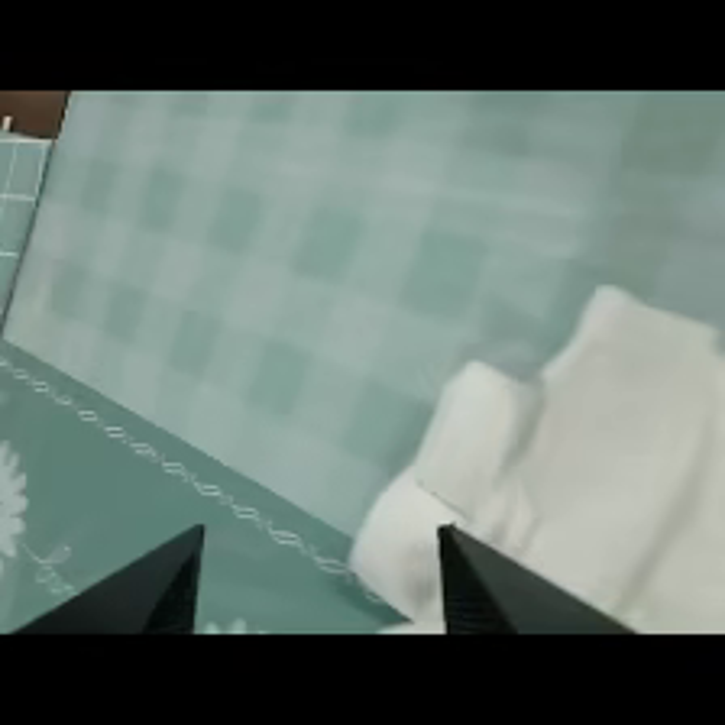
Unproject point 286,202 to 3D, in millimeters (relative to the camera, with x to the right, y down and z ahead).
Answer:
(-17, -121, 447)

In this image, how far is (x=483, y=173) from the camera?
36.6cm

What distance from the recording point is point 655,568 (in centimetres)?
29.7

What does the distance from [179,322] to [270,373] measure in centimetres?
9.3

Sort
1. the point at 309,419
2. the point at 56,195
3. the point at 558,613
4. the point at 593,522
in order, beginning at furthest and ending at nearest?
1. the point at 56,195
2. the point at 309,419
3. the point at 593,522
4. the point at 558,613

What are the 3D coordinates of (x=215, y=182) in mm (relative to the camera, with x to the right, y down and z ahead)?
(-66, -145, 490)

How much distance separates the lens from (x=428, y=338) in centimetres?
37.6

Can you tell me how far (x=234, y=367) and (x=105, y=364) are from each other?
0.134 meters

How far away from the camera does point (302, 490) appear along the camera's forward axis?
418 mm

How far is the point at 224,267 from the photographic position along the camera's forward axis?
475 mm

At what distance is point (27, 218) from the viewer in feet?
2.061

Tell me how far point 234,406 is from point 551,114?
23.8 cm

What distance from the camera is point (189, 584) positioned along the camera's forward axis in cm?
17.7

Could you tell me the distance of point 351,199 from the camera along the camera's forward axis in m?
0.416

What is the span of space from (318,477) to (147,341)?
0.181 meters

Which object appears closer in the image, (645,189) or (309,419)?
(645,189)

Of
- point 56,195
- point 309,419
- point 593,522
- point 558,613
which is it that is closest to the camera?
point 558,613

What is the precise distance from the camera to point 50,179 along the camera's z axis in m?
0.617

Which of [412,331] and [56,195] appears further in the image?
[56,195]

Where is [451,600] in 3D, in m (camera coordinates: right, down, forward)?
(0.034, 0.049, 0.184)

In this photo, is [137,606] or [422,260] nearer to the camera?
[137,606]

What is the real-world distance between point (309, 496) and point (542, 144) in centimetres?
21.6

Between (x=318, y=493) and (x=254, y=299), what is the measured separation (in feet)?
0.423
